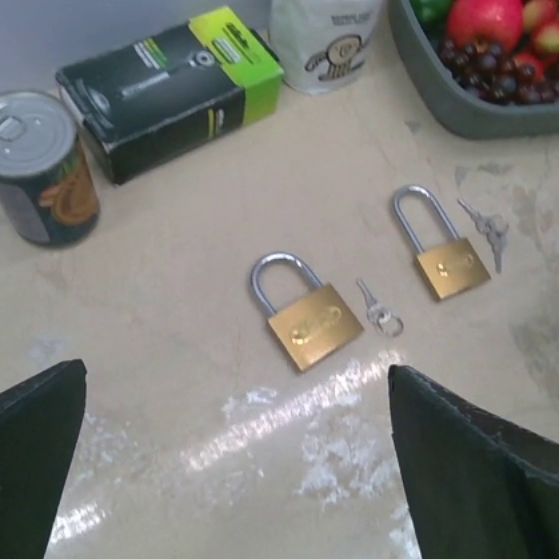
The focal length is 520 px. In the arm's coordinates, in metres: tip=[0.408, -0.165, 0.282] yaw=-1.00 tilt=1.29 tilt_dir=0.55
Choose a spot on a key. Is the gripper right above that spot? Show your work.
Key: pixel (380, 315)
Where the gripper would land: (217, 474)
Offset right in the image ~ 0.136 m
Offset up in the image ~ 0.131 m
Image right, in the arm's axes = (cos(yaw), sin(yaw)) = (cos(-1.00), sin(-1.00)) = (0.540, -0.841)
Image up, in the arm's axes = (-sin(yaw), cos(yaw)) = (0.841, 0.540)
Move = offset right * image right + offset up * image up = 0.136 * (0.540, -0.841) + 0.131 * (0.841, 0.540) = (0.184, -0.044) m
New position = tip + move = (0.408, -0.165) + (0.184, -0.044) = (0.592, -0.209) m
Length of the move = sqrt(0.184**2 + (-0.044)**2) = 0.189 m
Lined up (within 0.02 m)? 0.189 >= 0.02, so no
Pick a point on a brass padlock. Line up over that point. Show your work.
Brass padlock: pixel (451, 268)
Where the gripper would land: (217, 474)
Offset right in the image ~ 0.202 m
Offset up in the image ~ 0.172 m
Image right, in the arm's axes = (cos(yaw), sin(yaw)) = (cos(-1.00), sin(-1.00)) = (0.540, -0.841)
Image up, in the arm's axes = (-sin(yaw), cos(yaw)) = (0.841, 0.540)
Move = offset right * image right + offset up * image up = 0.202 * (0.540, -0.841) + 0.172 * (0.841, 0.540) = (0.254, -0.077) m
New position = tip + move = (0.408, -0.165) + (0.254, -0.077) = (0.662, -0.242) m
Length of the move = sqrt(0.254**2 + (-0.077)**2) = 0.265 m
Already lined up (within 0.02 m)? 0.265 >= 0.02, so no
